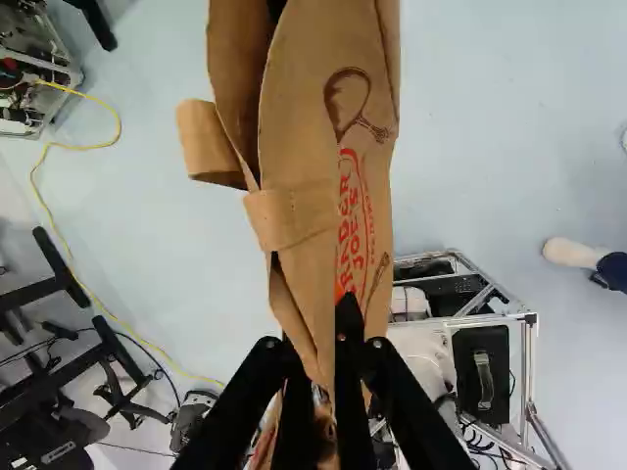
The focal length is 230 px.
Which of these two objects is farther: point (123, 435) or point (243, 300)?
point (123, 435)

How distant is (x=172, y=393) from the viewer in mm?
1668

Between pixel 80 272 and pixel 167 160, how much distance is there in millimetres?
1078

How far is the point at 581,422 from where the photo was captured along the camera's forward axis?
3.864ft

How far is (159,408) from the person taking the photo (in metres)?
1.744

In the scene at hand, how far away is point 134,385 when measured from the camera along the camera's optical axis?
1680mm

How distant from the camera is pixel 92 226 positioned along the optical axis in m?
1.412

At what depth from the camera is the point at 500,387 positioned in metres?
0.604

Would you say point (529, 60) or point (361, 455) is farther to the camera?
point (529, 60)

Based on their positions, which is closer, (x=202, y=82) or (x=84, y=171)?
(x=202, y=82)

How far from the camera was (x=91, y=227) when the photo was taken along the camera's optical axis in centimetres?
141.5

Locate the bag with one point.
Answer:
[304, 127]

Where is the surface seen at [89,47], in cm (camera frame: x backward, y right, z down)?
(-111.1, -119.7, -101.7)

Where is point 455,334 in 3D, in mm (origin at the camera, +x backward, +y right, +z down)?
(-564, 318, 214)

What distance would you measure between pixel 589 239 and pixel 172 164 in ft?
6.445

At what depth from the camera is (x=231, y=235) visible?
4.132ft

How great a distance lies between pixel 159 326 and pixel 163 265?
448 mm

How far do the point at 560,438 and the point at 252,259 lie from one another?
1956 mm
